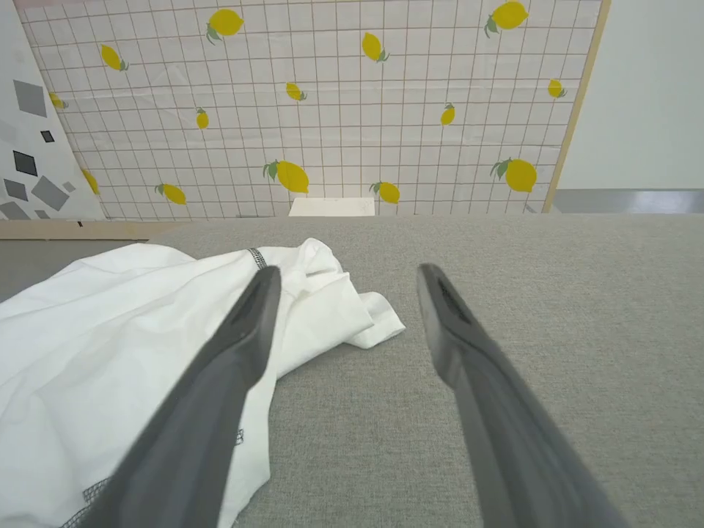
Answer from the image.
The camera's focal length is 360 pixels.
The camera is separated from the spot at (416, 169) by 93.0 centimeters.
Between the spot at (37, 221) and the spot at (256, 138), the one more in the foreground is the spot at (256, 138).
Seen from the camera, the spot at (542, 123) lies at a depth of 85.2 centimeters.
In this image, the depth of the spot at (170, 202) is roughly 100.1 centimeters.
Checking the spot at (34, 345) against the spot at (231, 259), the farther from the camera turns out to be the spot at (231, 259).
